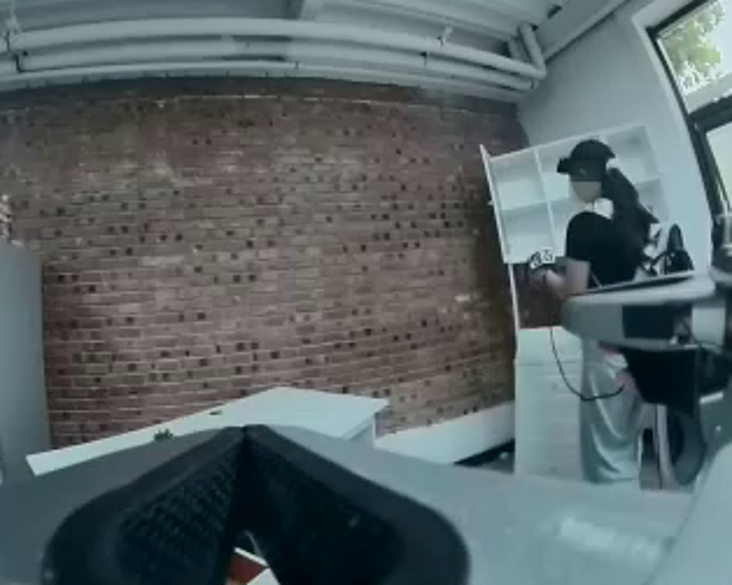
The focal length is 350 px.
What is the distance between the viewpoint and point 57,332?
3.916 feet

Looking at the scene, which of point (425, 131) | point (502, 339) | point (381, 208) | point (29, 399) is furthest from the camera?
point (502, 339)

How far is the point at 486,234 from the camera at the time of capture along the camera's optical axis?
2.352m

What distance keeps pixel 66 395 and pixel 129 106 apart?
1.524 m

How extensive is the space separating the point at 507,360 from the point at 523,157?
1.236 meters

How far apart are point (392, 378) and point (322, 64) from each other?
1773 millimetres

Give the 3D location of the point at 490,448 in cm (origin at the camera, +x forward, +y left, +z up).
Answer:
(234.8, -84.2, -99.9)

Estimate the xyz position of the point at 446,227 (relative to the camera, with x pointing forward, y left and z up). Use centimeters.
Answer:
(220.0, -49.1, 38.1)

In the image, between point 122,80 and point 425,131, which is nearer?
point 122,80

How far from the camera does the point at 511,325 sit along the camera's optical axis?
243.2 centimetres

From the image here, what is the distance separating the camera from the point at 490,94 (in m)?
2.438

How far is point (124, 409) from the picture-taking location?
1.349 m

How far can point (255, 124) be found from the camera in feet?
5.462

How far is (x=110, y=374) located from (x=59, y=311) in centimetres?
39.3

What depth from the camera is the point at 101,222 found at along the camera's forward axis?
1.293m

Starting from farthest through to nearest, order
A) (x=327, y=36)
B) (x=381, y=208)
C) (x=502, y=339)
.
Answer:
1. (x=502, y=339)
2. (x=381, y=208)
3. (x=327, y=36)

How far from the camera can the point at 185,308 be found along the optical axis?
1.491 metres

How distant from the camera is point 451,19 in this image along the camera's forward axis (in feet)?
6.492

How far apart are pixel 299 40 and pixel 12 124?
5.322ft

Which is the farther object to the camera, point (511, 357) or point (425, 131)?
point (511, 357)

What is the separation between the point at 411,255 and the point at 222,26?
5.063ft

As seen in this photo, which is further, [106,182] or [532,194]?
[532,194]

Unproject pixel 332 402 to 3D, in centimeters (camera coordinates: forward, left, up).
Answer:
(145.3, 12.2, -44.8)
